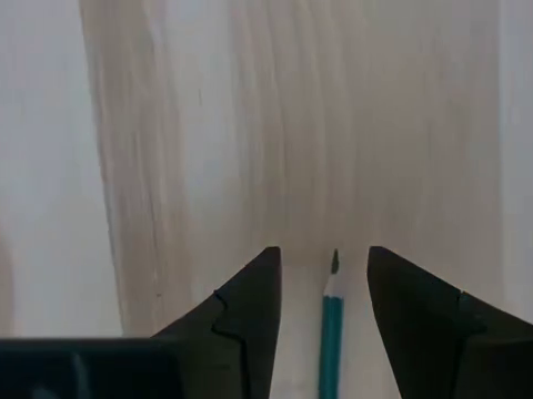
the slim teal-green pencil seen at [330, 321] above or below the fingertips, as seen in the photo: Below.
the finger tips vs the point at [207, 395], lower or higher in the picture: Higher.
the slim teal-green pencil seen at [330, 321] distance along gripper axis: 24 mm.
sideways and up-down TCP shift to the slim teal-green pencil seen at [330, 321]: Right by 4 mm, down by 40 mm.
